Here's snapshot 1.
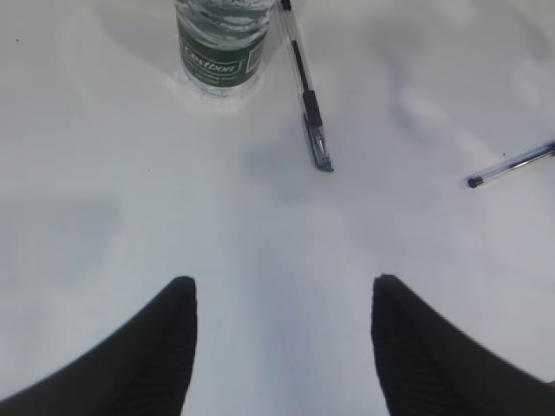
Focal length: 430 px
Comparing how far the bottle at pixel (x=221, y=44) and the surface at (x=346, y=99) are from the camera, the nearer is the bottle at pixel (x=221, y=44).
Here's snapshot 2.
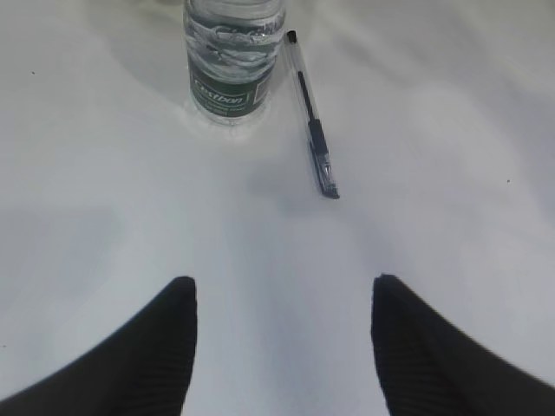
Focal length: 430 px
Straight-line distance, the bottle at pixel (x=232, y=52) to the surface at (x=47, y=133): 17.2cm.
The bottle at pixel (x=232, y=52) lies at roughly 24.5cm from the camera.
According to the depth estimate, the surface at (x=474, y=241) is 35.5cm from the camera.
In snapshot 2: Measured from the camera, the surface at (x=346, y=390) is 31.3cm away.
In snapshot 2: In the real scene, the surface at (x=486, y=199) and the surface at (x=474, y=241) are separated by 3.9cm, point to point.
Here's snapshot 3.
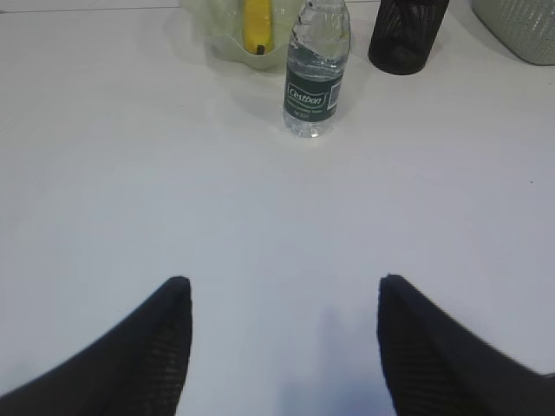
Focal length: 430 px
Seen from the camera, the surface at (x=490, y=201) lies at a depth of 43.9cm.
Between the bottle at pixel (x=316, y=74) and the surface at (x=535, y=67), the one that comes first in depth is the bottle at pixel (x=316, y=74).
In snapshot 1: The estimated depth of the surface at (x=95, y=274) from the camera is 30.0cm.
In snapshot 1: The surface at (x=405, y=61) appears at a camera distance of 37.1cm.
